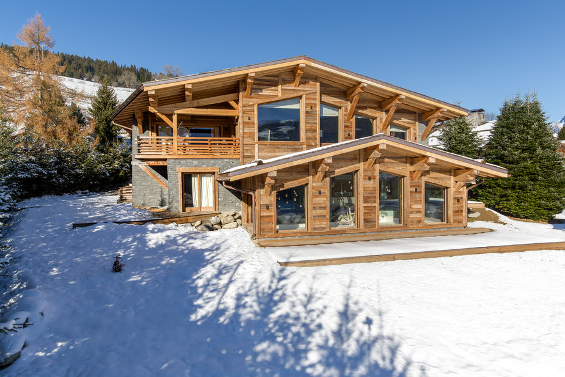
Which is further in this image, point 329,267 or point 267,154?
point 267,154

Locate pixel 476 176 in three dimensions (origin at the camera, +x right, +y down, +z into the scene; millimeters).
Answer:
(8365, -503, 11792)

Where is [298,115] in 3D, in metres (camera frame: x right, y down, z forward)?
(0.74, -3.27, 12.40)

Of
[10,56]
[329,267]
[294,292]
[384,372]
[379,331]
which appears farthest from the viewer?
[10,56]

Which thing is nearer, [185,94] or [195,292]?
[195,292]

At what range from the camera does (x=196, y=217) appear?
12772 mm

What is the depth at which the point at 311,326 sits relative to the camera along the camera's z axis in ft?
16.2

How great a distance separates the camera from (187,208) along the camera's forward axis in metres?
14.0

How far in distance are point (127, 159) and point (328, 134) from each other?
2115 centimetres

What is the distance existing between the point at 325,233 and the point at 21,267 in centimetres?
919

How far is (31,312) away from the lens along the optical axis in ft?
17.3

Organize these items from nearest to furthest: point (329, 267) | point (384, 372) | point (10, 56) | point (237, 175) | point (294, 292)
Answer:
1. point (384, 372)
2. point (294, 292)
3. point (329, 267)
4. point (237, 175)
5. point (10, 56)

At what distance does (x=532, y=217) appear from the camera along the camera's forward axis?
16.0m

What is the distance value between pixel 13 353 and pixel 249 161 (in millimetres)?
8851

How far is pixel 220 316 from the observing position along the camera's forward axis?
532 cm

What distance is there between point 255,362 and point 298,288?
7.04 ft

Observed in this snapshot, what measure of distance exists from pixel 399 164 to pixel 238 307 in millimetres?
8759

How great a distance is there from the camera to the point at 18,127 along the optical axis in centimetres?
2270

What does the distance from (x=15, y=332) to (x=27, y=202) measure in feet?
57.6

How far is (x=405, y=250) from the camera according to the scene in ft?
28.3

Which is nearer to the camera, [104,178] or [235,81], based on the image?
[235,81]

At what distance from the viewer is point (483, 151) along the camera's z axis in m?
18.9

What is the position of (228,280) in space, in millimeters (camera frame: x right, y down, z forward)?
(-1295, 2186, 6657)
